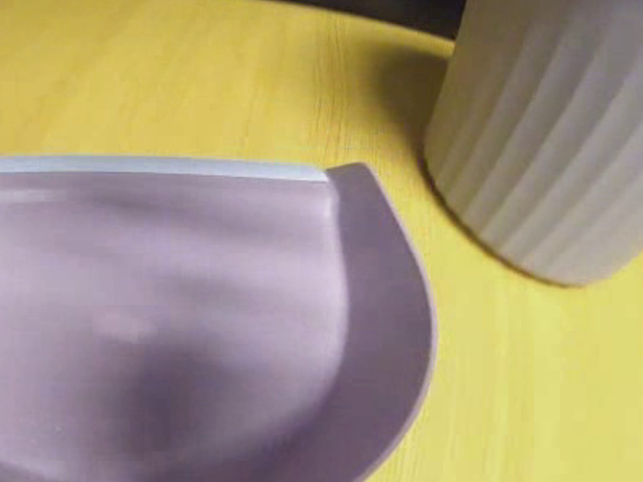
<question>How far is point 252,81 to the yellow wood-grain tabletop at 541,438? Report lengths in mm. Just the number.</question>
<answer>366</answer>
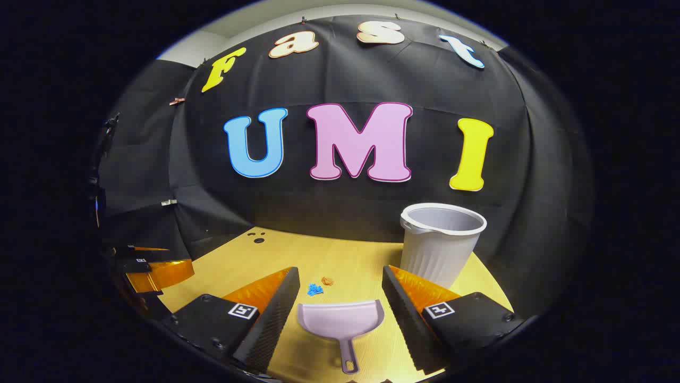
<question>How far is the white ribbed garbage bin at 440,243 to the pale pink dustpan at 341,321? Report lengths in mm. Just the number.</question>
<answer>303</answer>
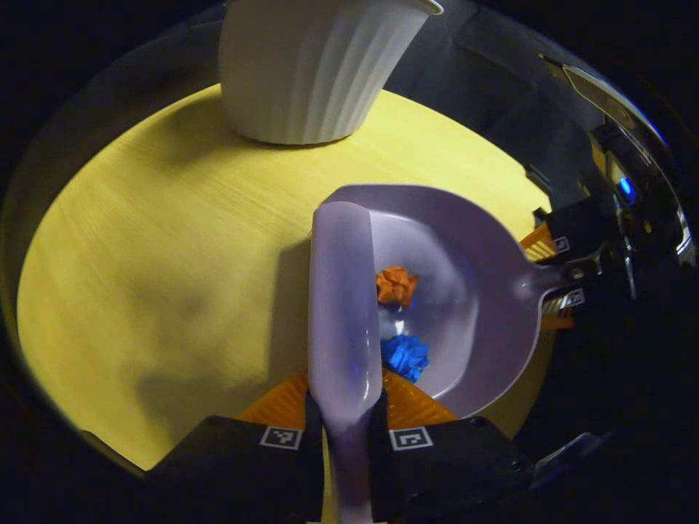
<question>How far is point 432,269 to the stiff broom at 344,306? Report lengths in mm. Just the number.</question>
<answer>110</answer>
